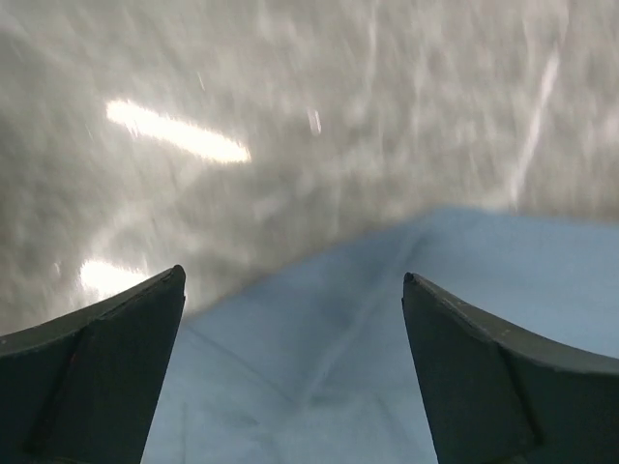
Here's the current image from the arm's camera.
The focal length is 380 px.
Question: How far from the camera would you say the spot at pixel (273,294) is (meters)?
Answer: Maybe 0.24 meters.

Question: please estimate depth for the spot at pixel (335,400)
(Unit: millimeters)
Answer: It's 254 millimeters away.

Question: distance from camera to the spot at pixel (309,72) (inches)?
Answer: Close to 9 inches.

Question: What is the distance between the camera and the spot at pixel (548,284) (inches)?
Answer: Around 11 inches.

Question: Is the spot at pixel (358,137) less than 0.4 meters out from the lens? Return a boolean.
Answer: True

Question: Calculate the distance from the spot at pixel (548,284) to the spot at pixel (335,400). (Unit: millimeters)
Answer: Looks like 175 millimeters.

